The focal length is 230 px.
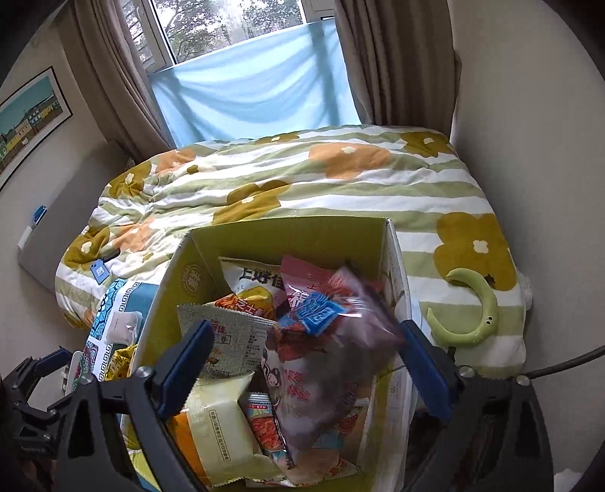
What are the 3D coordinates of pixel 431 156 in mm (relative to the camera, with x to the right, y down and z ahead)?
(463, -366, 695)

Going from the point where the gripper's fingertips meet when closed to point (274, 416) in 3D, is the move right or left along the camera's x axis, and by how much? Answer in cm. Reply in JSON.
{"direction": "left", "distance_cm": 2.3}

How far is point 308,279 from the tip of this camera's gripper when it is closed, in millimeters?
119

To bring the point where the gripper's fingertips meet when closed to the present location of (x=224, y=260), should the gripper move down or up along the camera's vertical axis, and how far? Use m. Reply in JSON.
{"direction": "up", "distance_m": 0.032}

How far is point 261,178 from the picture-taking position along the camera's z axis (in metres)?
0.787

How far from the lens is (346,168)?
0.725 m

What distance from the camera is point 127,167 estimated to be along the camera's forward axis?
3.798ft

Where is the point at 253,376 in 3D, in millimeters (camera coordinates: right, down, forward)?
(-43, 101, 175)

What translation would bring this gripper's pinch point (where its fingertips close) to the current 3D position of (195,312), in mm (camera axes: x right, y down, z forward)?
(-89, 8, 41)

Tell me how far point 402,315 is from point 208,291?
9.32 inches

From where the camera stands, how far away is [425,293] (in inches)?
17.60

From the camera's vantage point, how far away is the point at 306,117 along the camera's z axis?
3.802ft

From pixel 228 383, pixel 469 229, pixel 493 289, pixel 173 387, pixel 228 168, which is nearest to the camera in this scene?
pixel 173 387

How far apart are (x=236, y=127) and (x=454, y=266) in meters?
1.340

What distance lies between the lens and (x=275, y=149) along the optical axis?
87.6 cm

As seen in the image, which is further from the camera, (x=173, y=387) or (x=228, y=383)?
(x=228, y=383)

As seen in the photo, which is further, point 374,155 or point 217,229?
point 374,155

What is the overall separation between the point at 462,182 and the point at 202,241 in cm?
73.6

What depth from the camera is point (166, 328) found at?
0.212 metres

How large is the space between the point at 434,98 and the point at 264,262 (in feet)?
3.827

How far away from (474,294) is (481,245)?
0.140 m

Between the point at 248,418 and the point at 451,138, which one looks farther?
the point at 451,138

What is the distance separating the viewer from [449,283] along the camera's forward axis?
17.41 inches

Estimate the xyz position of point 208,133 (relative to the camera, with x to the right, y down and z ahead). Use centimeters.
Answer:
(-61.5, -79.5, 124.1)

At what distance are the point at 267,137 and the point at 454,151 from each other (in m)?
0.888

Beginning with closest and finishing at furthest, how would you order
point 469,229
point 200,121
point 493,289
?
point 493,289
point 469,229
point 200,121

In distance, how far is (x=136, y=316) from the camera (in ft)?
1.089
